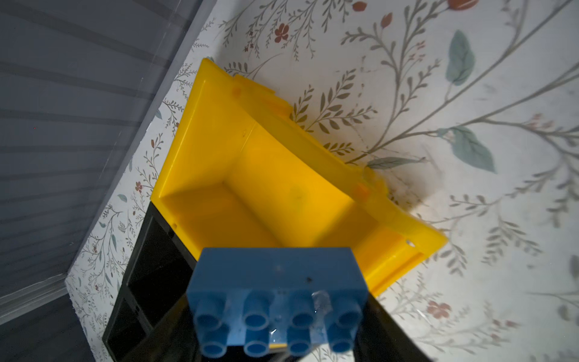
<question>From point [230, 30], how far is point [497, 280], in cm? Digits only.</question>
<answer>29.4</answer>
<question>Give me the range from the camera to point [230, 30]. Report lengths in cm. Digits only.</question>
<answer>20.8</answer>
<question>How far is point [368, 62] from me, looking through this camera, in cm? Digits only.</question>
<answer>15.5</answer>
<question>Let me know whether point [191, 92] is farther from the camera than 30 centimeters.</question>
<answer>Nope.</answer>
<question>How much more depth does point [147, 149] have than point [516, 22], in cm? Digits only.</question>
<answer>18.3</answer>
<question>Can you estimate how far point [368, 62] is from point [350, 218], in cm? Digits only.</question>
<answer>11.7</answer>
